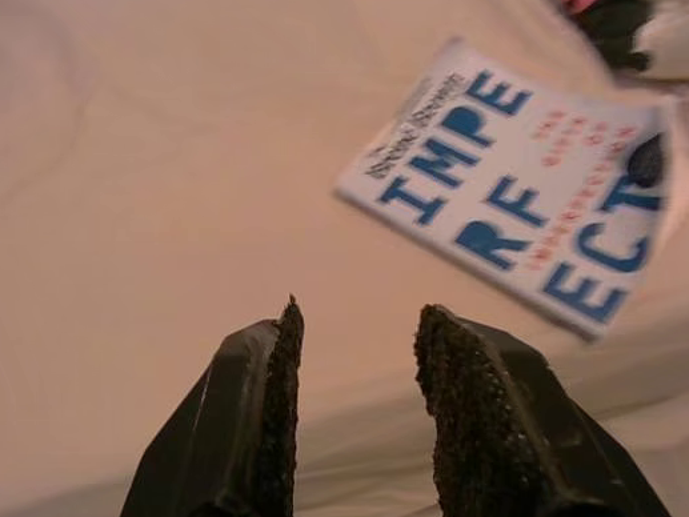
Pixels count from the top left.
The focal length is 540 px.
Q: how wide would u say the book at (517,187) is
Round it.
A: 0.20 meters.
Q: Give me the range from the camera to the book at (517,187). Round it.
A: 0.37 meters.
